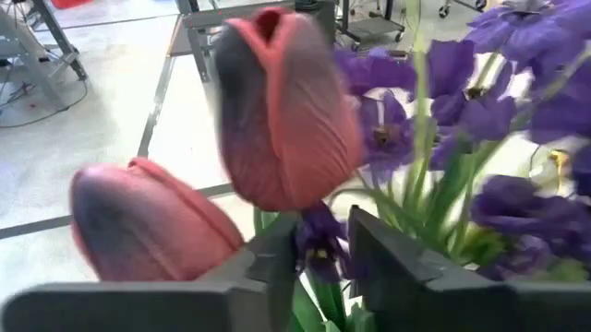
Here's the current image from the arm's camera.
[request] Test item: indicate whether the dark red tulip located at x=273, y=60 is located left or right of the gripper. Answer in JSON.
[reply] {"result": "left"}
